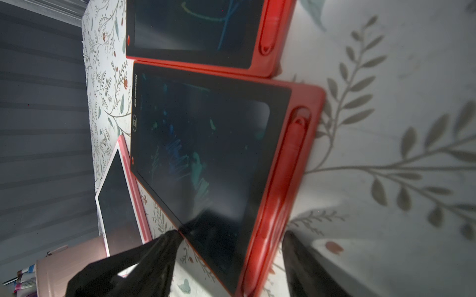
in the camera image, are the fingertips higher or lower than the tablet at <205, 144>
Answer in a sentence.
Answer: In the camera image, the fingertips appear lower than the tablet at <205, 144>.
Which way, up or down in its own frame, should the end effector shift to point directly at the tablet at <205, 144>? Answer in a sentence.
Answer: Move the gripper up.
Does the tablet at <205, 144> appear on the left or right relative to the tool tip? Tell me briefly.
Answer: Left, judging by the image.
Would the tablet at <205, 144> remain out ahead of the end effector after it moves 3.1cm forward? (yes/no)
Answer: Yes
